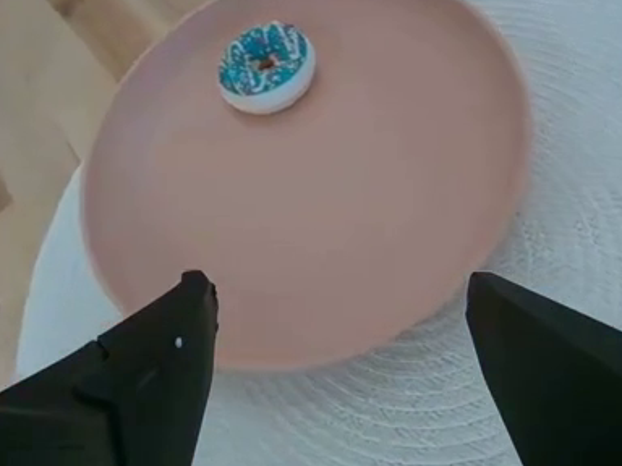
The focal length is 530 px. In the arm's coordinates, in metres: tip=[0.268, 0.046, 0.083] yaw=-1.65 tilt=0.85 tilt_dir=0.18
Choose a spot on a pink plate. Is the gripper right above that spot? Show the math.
Pink plate: pixel (308, 183)
Where the gripper would land: (392, 367)
Offset right in the image ≈ -0.030 m
Offset up in the image ≈ 0.080 m
Image right, in the arm's axes = (cos(yaw), sin(yaw)) = (cos(-1.65), sin(-1.65)) = (-0.079, -0.997)
Image up, in the arm's axes = (-sin(yaw), cos(yaw)) = (0.997, -0.079)
Move = offset right × image right + offset up × image up = -0.030 × (-0.079, -0.997) + 0.080 × (0.997, -0.079) = (0.082, 0.024) m
Target = tip + move = (0.268, 0.046) + (0.082, 0.024) = (0.350, 0.070) m
Distance to move = √(0.082² + 0.024²) = 0.085 m
Lined up (within 0.02 m)? 0.085 ≥ 0.02, so no
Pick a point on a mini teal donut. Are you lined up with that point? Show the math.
Mini teal donut: pixel (264, 65)
Where the gripper would land: (392, 367)
Offset right in the image ≈ -0.046 m
Offset up in the image ≈ 0.138 m
Image right, in the arm's axes = (cos(yaw), sin(yaw)) = (cos(-1.65), sin(-1.65)) = (-0.079, -0.997)
Image up, in the arm's axes = (-sin(yaw), cos(yaw)) = (0.997, -0.079)
Move = offset right × image right + offset up × image up = -0.046 × (-0.079, -0.997) + 0.138 × (0.997, -0.079) = (0.141, 0.035) m
Target = tip + move = (0.268, 0.046) + (0.141, 0.035) = (0.409, 0.081) m
Distance to move = √(0.141² + 0.035²) = 0.145 m
Lined up (within 0.02 m)? 0.145 ≥ 0.02, so no
